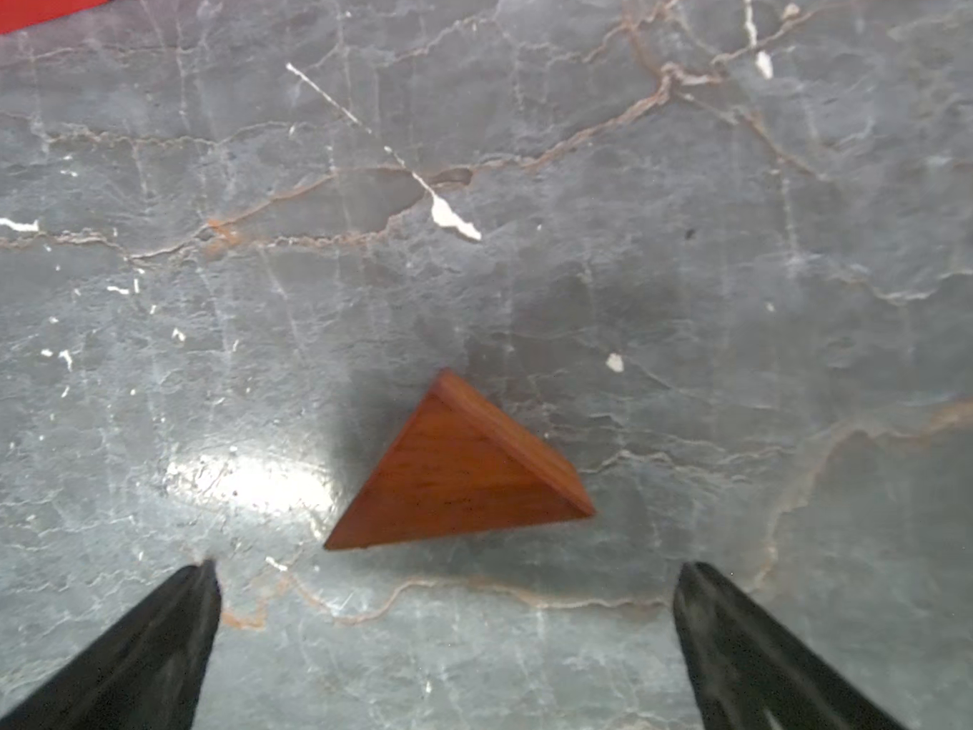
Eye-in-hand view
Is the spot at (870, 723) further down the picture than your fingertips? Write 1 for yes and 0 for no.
1

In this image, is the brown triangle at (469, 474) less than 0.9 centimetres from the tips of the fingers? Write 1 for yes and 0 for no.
0

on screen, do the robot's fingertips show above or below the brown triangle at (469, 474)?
below

